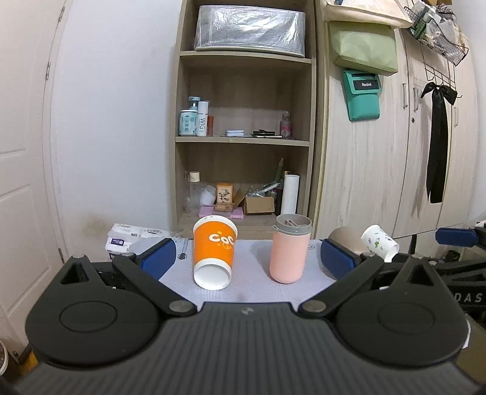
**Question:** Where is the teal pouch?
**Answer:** The teal pouch is hanging against the pale cabinet doors, to the right of the open shelves.

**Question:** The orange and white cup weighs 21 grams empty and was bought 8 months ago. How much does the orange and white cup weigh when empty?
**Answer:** It weighs 21 grams when empty.

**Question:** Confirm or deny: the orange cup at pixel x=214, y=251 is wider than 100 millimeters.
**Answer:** No

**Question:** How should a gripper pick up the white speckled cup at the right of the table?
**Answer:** Close gently around its sides and lift slowly, since it is tipped over and could roll.

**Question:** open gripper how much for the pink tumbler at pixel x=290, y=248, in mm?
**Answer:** About 59 millimeters

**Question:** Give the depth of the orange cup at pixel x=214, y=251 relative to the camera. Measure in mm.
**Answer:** About 346 millimeters

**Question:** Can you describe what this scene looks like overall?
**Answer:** A black gripper with blue pads faces a pale table holding several cup-like objects, some upright and some lying on their sides. Behind the table is a tall open shelf unit with bottles and other household items. A white door stands on the left, and light-colored cabinets with bags hanging on them are on the right.

